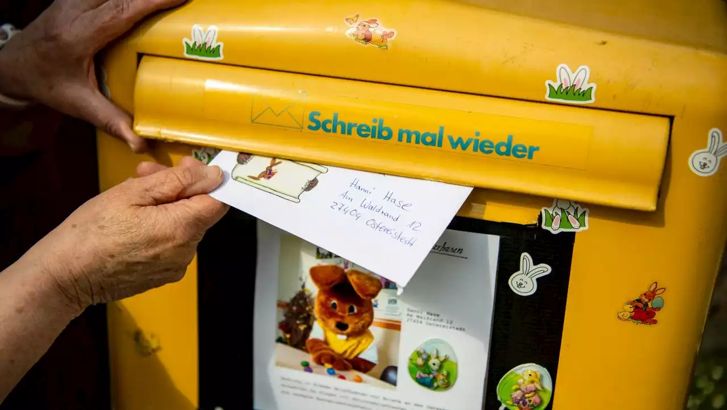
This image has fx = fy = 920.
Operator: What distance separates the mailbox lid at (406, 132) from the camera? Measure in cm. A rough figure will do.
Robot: Somewhere near 66 centimetres.
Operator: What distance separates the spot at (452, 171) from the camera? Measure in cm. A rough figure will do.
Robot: Somewhere near 66 centimetres.
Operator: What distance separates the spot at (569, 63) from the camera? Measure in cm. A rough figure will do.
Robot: Somewhere near 63 centimetres.
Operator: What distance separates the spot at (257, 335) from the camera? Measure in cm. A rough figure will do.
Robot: Somewhere near 75 centimetres.
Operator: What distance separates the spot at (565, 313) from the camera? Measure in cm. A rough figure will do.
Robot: Somewhere near 68 centimetres.
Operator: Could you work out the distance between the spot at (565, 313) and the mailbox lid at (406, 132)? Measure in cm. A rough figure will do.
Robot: The distance is about 18 centimetres.
